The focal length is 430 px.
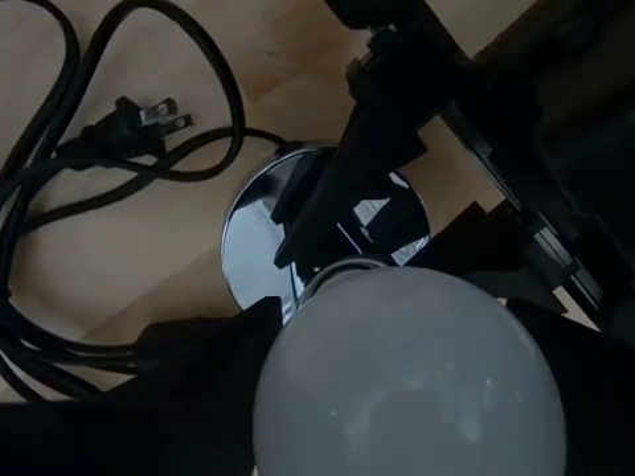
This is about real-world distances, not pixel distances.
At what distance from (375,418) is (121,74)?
0.563 feet

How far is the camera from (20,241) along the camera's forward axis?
19.6cm

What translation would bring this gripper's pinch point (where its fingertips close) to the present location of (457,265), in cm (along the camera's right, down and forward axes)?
(3.2, -0.9, 4.6)

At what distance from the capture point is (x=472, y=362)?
6.9cm

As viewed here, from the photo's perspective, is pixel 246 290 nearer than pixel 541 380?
No

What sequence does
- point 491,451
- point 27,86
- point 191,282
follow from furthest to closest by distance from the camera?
point 191,282, point 27,86, point 491,451

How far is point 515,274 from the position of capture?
13.6 cm

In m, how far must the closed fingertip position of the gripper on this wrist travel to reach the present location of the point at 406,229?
0.092

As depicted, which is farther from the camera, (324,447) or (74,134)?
(74,134)

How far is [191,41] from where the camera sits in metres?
0.180

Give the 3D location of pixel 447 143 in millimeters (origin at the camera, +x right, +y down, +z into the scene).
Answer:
(64, -46, 206)

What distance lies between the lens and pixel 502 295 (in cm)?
14.4

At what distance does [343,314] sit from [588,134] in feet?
0.169

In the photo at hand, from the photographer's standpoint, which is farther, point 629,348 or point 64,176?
point 64,176

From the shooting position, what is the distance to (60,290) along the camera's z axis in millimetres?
204

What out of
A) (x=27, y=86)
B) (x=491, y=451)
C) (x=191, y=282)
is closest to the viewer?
(x=491, y=451)

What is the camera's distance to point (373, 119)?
0.115 m

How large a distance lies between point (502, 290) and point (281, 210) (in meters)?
0.098

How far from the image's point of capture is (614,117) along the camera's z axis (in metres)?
0.065

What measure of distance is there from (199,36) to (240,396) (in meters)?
0.151

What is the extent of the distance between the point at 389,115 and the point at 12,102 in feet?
0.508

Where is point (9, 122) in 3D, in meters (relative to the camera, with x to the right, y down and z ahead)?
(-0.122, -0.046, 0.181)

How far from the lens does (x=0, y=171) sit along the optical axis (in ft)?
0.608

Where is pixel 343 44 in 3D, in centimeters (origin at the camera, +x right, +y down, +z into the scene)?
(1.2, -8.4, 18.7)

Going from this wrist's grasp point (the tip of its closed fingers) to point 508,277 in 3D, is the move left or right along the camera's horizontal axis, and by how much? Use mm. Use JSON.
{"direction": "right", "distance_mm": 44}

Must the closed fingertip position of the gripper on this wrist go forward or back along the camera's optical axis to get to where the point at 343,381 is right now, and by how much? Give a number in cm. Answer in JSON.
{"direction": "back", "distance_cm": 3.8}

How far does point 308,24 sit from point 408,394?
164mm
